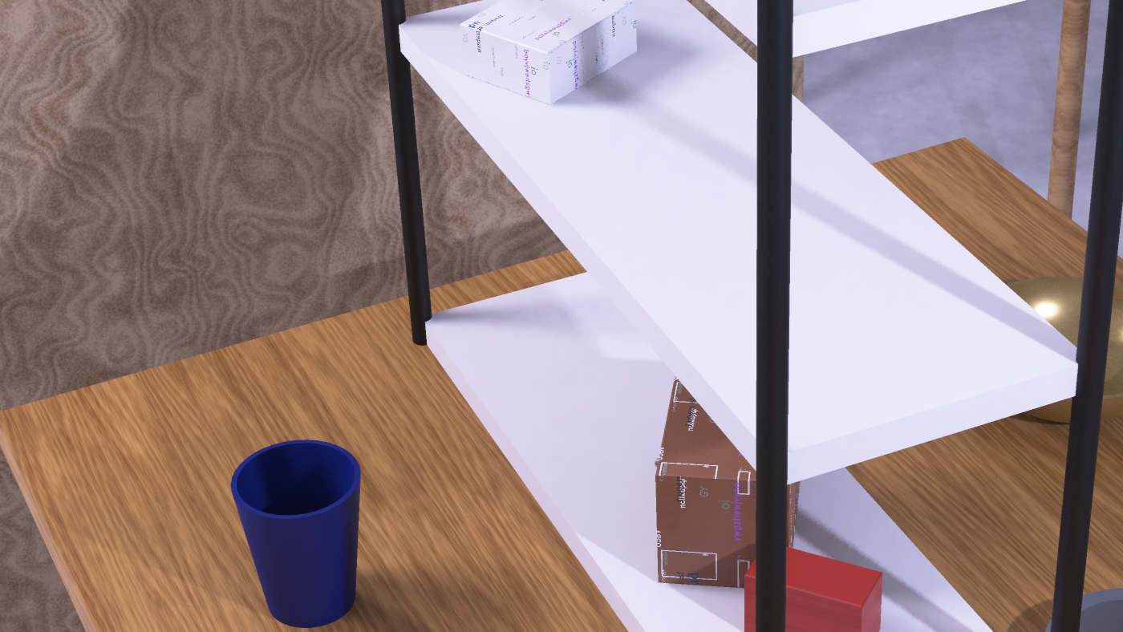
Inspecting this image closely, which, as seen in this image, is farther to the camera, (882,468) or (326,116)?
(326,116)

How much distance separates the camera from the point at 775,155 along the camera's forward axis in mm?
935

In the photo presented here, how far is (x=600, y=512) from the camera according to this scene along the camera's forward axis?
133.4cm

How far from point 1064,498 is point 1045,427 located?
30.1 cm

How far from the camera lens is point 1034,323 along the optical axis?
110.1 centimetres

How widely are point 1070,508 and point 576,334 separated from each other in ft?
1.449

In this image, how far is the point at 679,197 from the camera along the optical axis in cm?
121.0

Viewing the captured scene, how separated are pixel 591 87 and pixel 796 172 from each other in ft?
0.481

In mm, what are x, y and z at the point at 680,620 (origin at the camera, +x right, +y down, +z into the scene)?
(63, 161, 1254)

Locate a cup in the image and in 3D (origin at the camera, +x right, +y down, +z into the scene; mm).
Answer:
[306, 544], at (-134, 120, 1248)

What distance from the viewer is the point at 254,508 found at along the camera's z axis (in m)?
1.242

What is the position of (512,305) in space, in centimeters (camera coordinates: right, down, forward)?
(-3.1, -0.6, 151.4)

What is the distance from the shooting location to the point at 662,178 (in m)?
1.227

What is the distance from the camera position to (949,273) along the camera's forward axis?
3.740 ft

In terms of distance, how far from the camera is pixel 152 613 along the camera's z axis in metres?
1.305

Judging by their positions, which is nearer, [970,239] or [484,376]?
[484,376]

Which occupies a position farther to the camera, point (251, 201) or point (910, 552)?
point (251, 201)

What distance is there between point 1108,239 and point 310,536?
452mm
